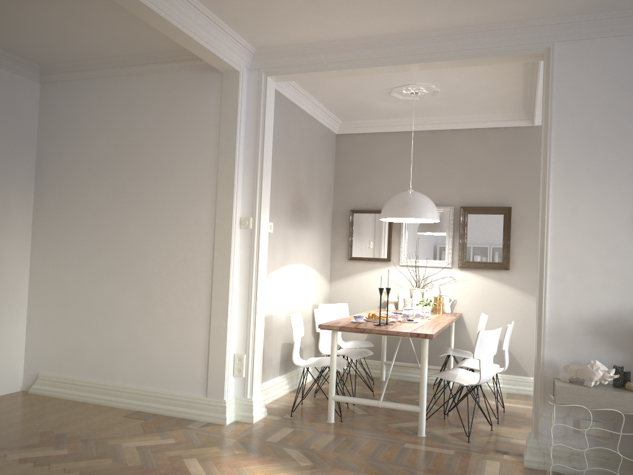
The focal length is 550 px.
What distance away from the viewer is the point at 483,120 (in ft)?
18.4

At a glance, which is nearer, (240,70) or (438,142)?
(240,70)

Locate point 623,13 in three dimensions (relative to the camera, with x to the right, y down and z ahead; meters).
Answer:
(1.83, -1.39, 3.26)

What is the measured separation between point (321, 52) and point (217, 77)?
82 cm

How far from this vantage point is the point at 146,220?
4.35 meters

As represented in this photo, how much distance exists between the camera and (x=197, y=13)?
11.3ft

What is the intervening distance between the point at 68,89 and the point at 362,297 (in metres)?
3.52

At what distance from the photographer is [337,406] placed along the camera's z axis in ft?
15.2

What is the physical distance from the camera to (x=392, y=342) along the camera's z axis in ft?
19.4

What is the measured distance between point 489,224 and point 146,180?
11.1 feet

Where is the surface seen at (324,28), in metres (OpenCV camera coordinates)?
(0.06, -1.47, 3.69)

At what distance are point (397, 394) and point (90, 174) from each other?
3362mm

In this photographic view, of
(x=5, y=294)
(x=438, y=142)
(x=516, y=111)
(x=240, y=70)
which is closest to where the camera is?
(x=240, y=70)

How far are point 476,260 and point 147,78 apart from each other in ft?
11.7

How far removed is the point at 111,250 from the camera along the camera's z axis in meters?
4.46

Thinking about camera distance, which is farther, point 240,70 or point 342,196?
point 342,196

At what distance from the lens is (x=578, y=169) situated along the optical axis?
3.40m

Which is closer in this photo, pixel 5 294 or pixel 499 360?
pixel 5 294

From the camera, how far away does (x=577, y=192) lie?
134 inches

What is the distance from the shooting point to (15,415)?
4.00m

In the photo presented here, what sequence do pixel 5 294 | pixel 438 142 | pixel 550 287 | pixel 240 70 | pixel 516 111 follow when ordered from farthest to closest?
1. pixel 438 142
2. pixel 516 111
3. pixel 5 294
4. pixel 240 70
5. pixel 550 287

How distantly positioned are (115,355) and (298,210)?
208 centimetres

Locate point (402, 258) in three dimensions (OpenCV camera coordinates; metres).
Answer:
(0.92, 0.13, 5.87)
